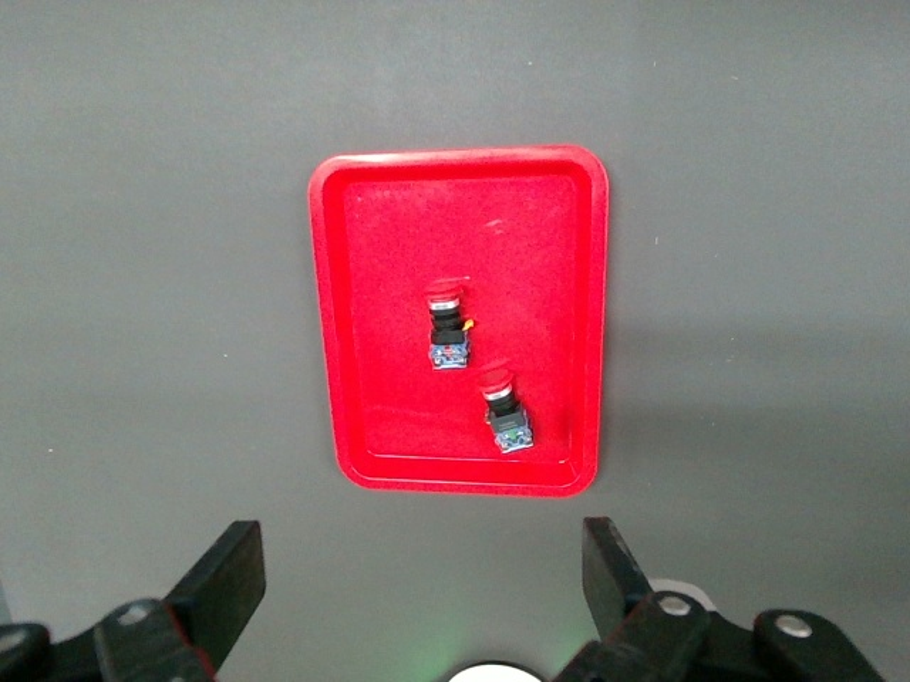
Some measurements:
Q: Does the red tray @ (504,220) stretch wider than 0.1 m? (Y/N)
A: Y
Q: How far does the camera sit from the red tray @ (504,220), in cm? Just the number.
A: 50.8
